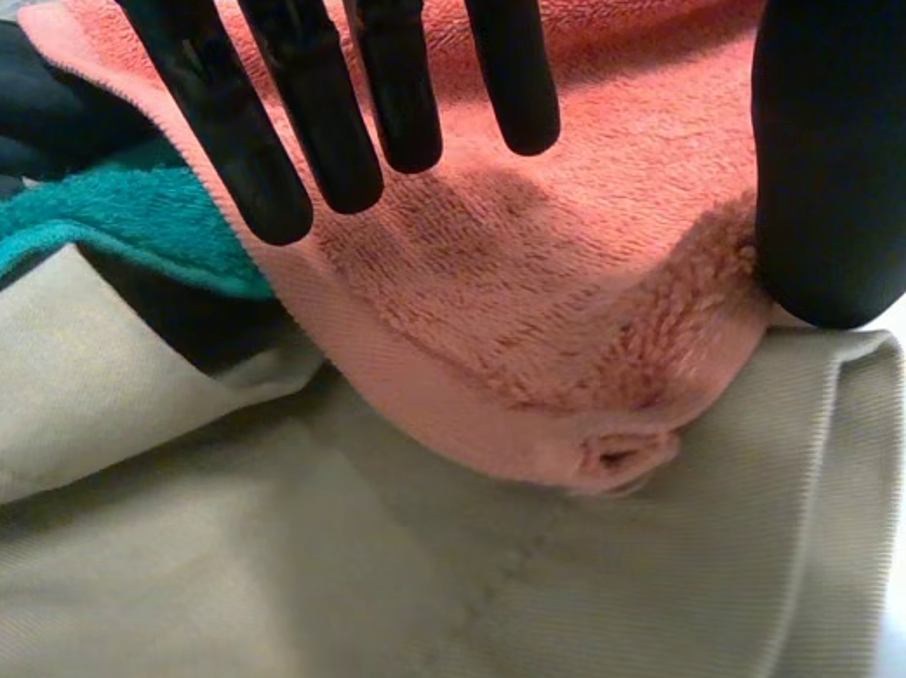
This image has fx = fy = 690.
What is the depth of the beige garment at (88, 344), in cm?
12.3
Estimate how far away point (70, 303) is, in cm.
11.8
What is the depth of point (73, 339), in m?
0.12
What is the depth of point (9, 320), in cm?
11.5
